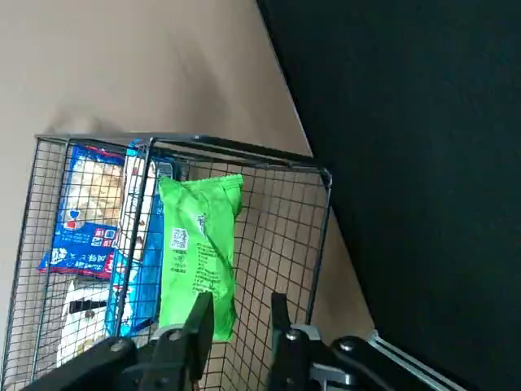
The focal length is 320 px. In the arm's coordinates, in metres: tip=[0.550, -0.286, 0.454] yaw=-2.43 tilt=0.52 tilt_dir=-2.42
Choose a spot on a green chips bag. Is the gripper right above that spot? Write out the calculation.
Green chips bag: pixel (199, 252)
Spot straight below the gripper: (226, 292)
Gap right in the picture ≈ -0.012 m
Gap up in the picture ≈ 0.022 m
Picture right, in the arm's axes = (cos(yaw), sin(yaw)) = (cos(-2.43), sin(-2.43)) = (-0.757, -0.653)
Picture up, in the arm's axes = (-sin(yaw), cos(yaw)) = (0.653, -0.757)
Move = gap right × picture right + gap up × picture up = -0.012 × (-0.757, -0.653) + 0.022 × (0.653, -0.757) = (0.023, -0.009) m
Goal = tip + move = (0.550, -0.286) + (0.023, -0.009) = (0.573, -0.295) m
Distance to move = √(0.023² + (-0.009)²) = 0.025 m
Lined up (within 0.02 m)? 0.025 ≥ 0.02, so no
